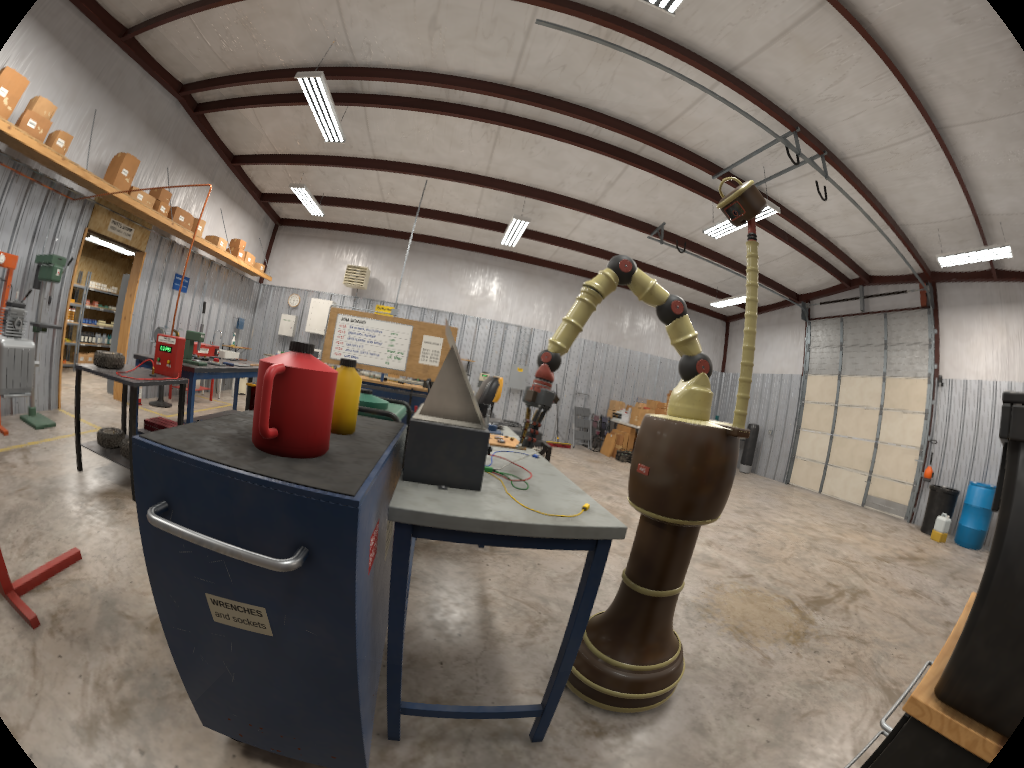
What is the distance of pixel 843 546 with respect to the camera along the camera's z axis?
8.624 ft

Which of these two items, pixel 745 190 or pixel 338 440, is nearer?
pixel 338 440

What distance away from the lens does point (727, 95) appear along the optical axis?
2407 millimetres

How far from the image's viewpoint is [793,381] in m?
6.620

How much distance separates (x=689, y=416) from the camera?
1.135 meters

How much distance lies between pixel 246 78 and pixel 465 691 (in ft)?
19.939

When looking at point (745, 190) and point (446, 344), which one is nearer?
point (745, 190)

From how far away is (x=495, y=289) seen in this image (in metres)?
7.963

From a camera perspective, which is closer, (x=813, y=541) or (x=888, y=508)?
(x=813, y=541)

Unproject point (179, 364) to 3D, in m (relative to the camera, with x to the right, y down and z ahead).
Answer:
(-2.446, -0.143, 1.927)

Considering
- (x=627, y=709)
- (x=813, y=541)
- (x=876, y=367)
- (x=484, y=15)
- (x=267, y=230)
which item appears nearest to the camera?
(x=627, y=709)

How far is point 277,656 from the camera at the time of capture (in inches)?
18.47

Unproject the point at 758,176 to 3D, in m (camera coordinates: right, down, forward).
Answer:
(3.268, -2.751, 3.568)

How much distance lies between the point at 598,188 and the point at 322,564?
580.9 cm

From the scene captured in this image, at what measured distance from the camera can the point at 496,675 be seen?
3.802 feet

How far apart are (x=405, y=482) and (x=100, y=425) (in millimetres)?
4254

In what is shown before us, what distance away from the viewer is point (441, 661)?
119.0 centimetres

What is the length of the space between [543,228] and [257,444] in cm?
691.0

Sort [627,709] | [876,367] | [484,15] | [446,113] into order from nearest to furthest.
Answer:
[627,709], [484,15], [446,113], [876,367]

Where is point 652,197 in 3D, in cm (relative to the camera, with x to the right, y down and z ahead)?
(216.7, -287.7, 489.8)

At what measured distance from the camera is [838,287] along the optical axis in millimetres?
5420

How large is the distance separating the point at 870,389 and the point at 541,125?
715.5 centimetres

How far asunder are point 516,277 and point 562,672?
7.904 metres
